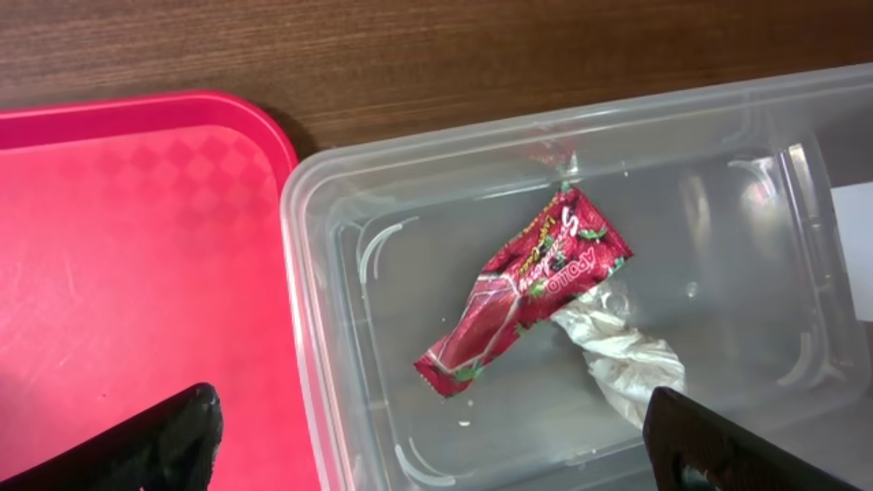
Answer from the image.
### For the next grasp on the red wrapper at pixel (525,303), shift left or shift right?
right

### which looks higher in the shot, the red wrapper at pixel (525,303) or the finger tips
the red wrapper at pixel (525,303)

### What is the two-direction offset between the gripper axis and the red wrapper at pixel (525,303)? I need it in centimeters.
5.0 centimeters right; 5.8 centimeters down

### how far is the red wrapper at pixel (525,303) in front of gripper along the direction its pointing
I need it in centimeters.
13.4 centimeters

